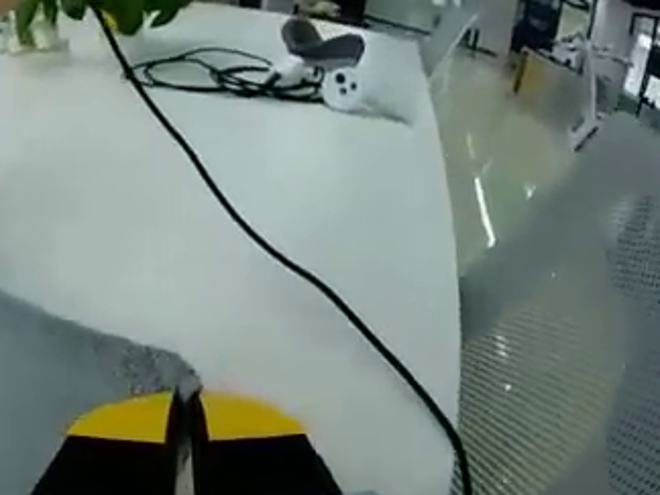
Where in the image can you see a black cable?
(259, 241)

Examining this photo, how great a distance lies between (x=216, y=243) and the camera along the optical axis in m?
0.286

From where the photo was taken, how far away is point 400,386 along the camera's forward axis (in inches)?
9.02

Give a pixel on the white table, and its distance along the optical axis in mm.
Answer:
(178, 210), 305 mm

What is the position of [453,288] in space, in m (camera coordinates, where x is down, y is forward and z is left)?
(0.031, 0.314, -0.093)

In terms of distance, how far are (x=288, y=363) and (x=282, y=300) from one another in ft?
0.159

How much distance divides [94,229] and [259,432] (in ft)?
0.754

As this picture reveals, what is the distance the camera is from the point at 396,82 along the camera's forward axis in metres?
0.839

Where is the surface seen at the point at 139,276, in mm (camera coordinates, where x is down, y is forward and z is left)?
(19, 240, 112)

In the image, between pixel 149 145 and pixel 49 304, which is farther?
pixel 149 145

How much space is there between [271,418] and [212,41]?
36.40 inches

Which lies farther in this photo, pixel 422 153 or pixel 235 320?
pixel 422 153

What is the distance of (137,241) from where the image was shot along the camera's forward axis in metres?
0.264

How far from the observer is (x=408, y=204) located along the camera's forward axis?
1.326 feet

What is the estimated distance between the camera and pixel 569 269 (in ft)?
0.814

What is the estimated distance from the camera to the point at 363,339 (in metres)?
0.251

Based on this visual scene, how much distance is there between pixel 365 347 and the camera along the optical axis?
24.6 centimetres

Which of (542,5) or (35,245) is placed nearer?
(35,245)

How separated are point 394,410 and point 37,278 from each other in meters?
0.214
